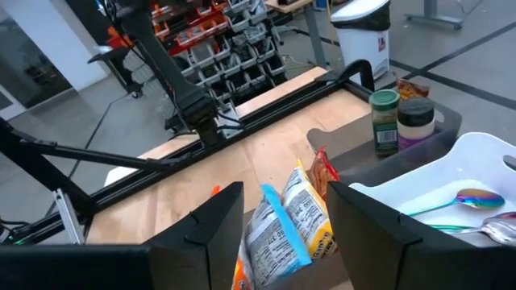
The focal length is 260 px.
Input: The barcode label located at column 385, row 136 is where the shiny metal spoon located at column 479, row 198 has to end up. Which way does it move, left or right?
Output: Left.
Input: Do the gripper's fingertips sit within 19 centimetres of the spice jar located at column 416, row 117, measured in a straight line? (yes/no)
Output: No.
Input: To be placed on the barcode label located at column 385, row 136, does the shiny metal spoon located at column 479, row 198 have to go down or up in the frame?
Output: Up.
